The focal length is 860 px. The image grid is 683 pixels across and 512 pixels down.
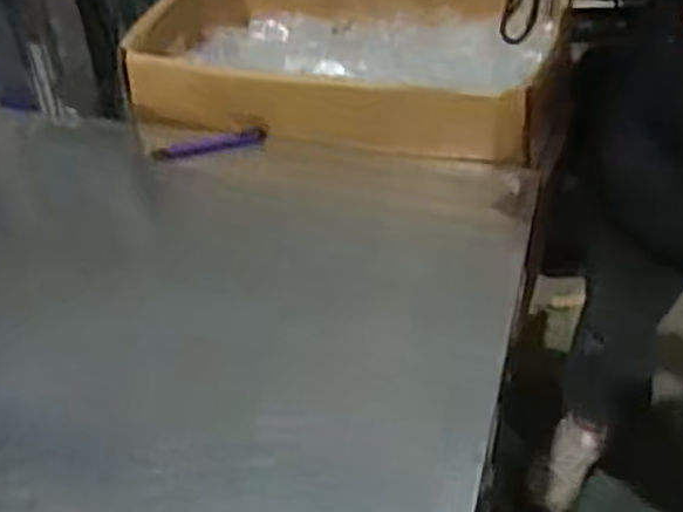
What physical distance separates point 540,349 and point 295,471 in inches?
51.23

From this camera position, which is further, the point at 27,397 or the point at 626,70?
the point at 626,70

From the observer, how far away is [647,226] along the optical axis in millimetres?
1261

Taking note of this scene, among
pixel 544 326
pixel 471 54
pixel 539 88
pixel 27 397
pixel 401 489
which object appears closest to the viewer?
pixel 401 489

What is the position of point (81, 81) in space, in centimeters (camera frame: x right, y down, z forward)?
(-56.5, -38.0, 188.3)

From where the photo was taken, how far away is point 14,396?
0.798 meters

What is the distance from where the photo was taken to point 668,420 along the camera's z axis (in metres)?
1.606

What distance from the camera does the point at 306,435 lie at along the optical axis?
0.720 m

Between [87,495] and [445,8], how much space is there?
891 mm

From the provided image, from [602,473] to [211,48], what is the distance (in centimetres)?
108.2

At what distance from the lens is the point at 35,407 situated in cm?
78.3

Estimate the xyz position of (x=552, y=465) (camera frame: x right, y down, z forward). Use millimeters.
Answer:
(391, 388, 1599)

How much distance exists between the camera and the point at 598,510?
5.255 feet

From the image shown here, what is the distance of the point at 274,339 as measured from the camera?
110.2cm

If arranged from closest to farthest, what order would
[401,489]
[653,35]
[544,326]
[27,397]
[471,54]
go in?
1. [401,489]
2. [27,397]
3. [653,35]
4. [471,54]
5. [544,326]

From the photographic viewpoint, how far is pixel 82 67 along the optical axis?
1868 millimetres

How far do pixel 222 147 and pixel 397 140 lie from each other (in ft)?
0.783

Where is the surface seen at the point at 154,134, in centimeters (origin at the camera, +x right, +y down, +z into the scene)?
(-26.5, -17.3, 122.5)

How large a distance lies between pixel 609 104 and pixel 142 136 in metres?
0.662

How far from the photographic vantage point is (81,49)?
6.019ft

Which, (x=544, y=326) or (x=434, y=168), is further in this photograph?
(x=544, y=326)

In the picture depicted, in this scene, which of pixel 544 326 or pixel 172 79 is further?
pixel 544 326

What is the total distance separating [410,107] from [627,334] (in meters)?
0.570
